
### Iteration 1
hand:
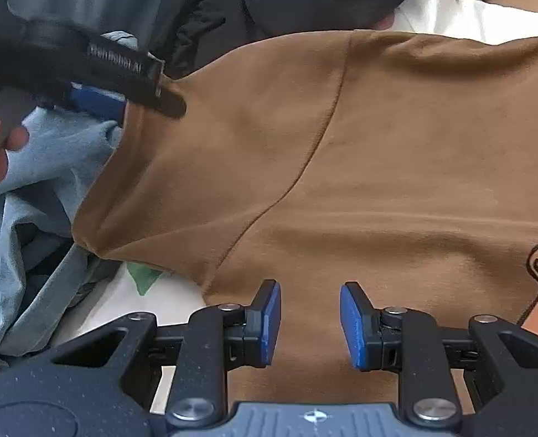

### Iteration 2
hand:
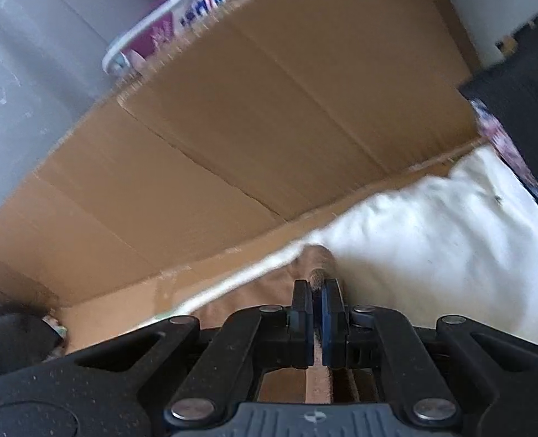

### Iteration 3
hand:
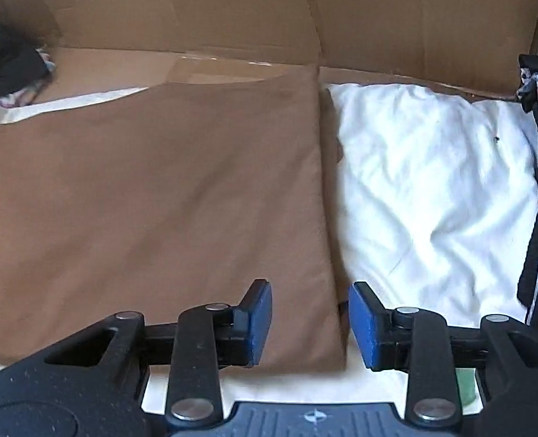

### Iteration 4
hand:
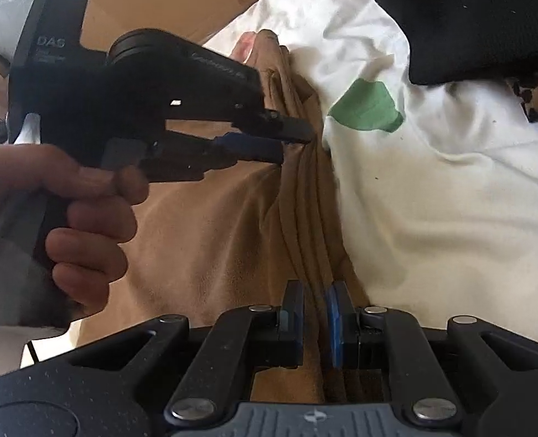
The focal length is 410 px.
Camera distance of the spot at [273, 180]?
Approximately 27.1 cm
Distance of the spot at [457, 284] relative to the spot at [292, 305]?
Approximately 9.2 cm
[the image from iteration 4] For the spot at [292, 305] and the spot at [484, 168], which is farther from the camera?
The spot at [484, 168]
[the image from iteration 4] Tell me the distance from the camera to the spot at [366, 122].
Approximately 25.9 cm
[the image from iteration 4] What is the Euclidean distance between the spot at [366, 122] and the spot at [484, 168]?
Approximately 9.9 cm
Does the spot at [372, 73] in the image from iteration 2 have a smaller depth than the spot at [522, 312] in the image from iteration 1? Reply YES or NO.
NO
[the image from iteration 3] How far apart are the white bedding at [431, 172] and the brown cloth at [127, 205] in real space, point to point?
Approximately 29.8 cm
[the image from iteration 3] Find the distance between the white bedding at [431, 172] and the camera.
Approximately 35.0 cm
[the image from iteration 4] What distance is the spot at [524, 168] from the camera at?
Approximately 16.6 cm
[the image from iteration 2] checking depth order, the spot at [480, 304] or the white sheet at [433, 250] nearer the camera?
The spot at [480, 304]
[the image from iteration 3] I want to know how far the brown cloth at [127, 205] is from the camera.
Approximately 40.7 cm
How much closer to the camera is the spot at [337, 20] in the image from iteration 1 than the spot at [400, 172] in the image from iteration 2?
6.2 cm
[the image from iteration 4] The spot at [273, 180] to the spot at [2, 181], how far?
Approximately 17.0 cm
